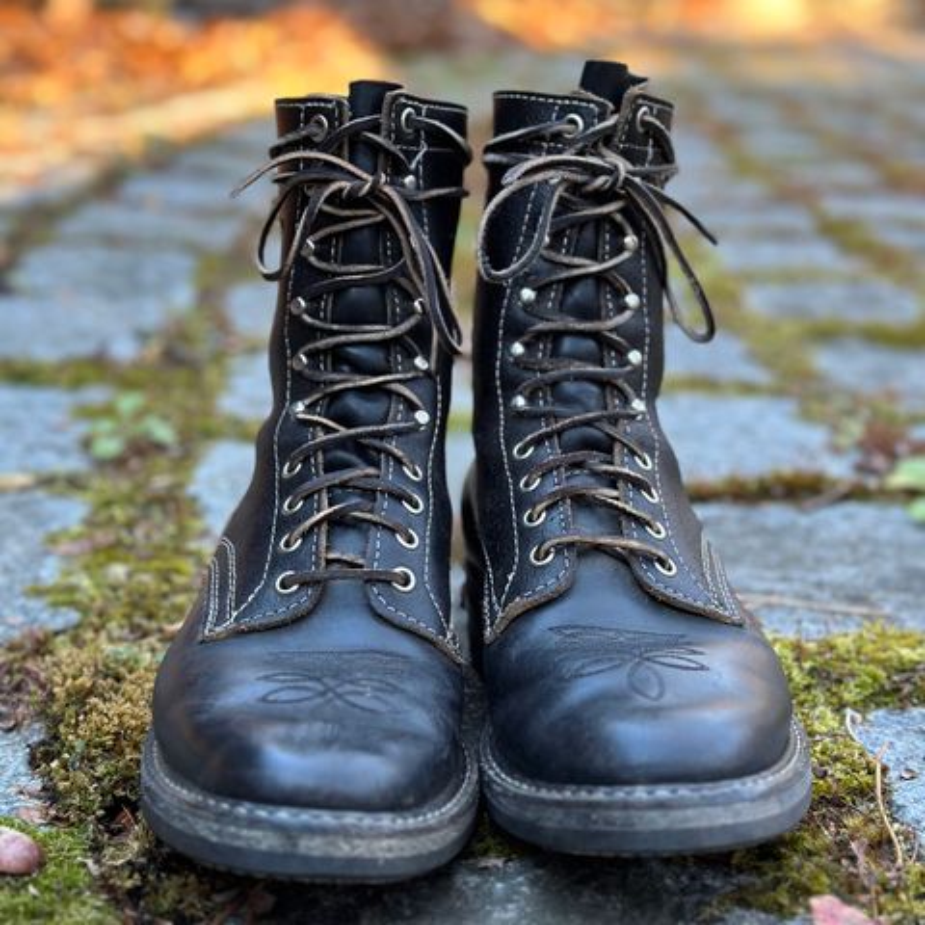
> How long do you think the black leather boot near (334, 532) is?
304 mm
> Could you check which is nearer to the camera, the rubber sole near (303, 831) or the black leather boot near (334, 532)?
the rubber sole
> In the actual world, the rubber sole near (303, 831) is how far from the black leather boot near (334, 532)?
150 mm
